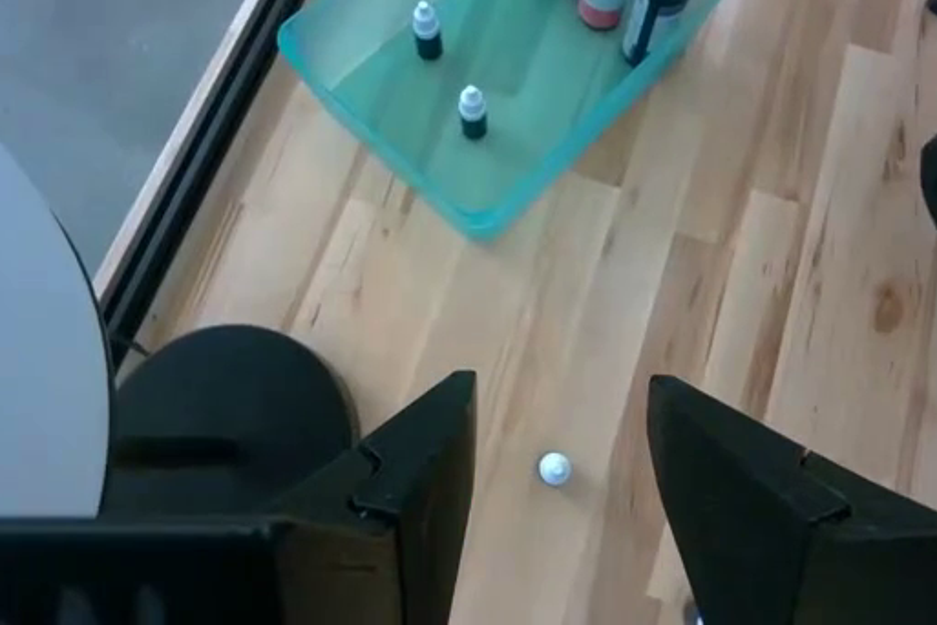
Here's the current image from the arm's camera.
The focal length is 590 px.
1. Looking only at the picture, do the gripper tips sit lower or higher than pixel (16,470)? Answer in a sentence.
In the picture, the gripper tips appear higher than pixel (16,470).
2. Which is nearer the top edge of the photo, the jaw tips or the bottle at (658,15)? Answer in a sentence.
The bottle at (658,15) is closer to the top edge than the jaw tips.
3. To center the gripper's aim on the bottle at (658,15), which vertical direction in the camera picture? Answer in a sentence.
Camera frame says up.
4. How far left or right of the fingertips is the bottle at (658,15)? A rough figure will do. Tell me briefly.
Approximately 8 centimeters to the right.
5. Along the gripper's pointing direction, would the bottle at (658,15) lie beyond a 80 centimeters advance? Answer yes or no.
no
